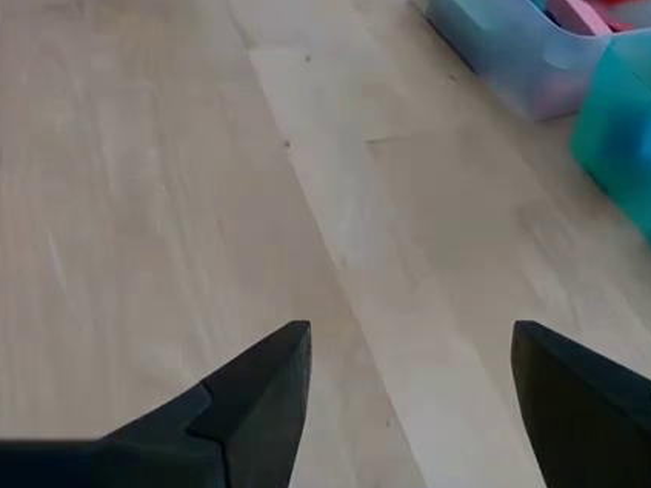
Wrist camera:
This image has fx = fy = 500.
Operator: Compute the depth of the spot at pixel (577, 239) in camera coordinates. Use centimeters. Number only.
Robot: 27
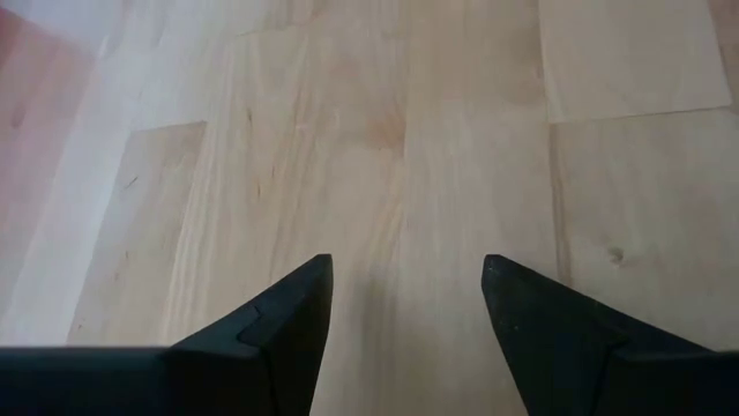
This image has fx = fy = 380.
Operator: Compute the depth of the spot at pixel (455, 26) in camera coordinates. Use centimeters. Number only.
Robot: 14
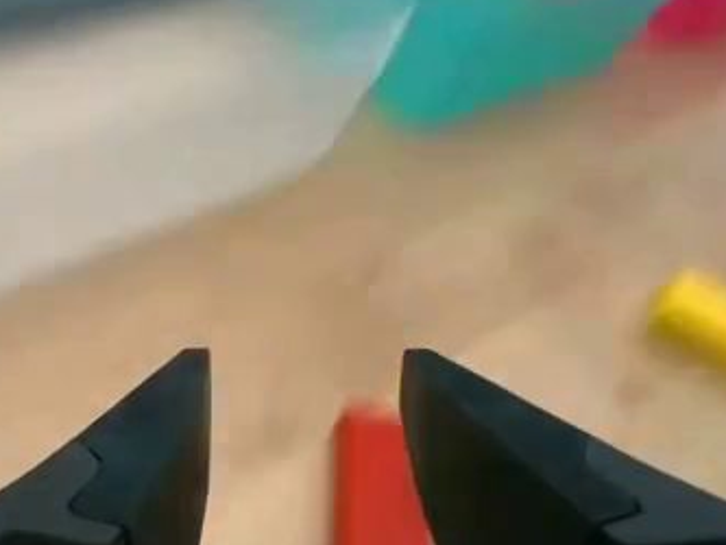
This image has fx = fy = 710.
Operator: Compute the depth of the spot at pixel (173, 164) in camera coordinates. Use centimeters. Number only.
Robot: 21
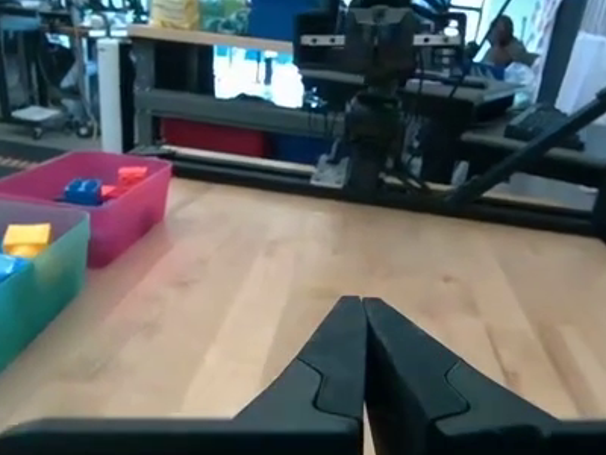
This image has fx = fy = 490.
Operator: Compute the depth of the spot at pixel (138, 328) in camera coordinates. Use centimeters. Number only.
Robot: 38
